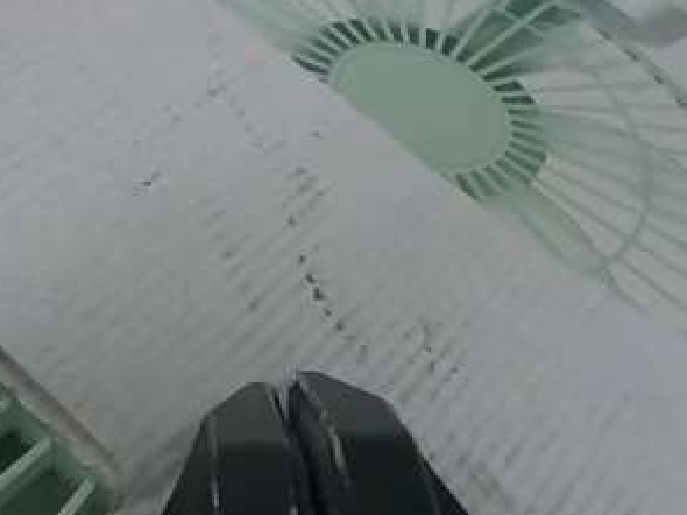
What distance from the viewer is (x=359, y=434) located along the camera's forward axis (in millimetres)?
82

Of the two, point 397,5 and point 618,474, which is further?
point 397,5

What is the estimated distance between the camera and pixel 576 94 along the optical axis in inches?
6.37

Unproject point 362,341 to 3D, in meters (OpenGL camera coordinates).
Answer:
(0.002, -0.010, -0.111)

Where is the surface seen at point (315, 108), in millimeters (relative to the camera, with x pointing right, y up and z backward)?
(-5, 22, -137)

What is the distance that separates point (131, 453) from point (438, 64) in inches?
3.59

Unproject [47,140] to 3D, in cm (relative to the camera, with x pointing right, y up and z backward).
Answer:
(-3.9, 1.5, -11.8)

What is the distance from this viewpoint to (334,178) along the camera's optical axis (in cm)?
12.9

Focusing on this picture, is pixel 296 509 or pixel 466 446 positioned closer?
pixel 296 509

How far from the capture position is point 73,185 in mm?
114

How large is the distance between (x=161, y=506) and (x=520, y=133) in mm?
88

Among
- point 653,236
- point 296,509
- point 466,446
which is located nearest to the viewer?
point 296,509

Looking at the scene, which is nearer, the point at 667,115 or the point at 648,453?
the point at 648,453

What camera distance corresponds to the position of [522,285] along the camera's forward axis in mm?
125

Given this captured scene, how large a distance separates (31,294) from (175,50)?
0.167ft

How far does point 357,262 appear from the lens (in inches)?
4.70

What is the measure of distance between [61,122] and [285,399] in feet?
0.17

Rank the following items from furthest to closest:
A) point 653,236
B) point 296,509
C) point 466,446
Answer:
1. point 653,236
2. point 466,446
3. point 296,509

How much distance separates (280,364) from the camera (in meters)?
0.10

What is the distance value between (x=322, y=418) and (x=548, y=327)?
0.148 ft

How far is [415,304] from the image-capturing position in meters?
0.12

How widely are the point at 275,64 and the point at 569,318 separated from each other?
5.7 cm

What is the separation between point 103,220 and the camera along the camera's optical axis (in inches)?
4.41
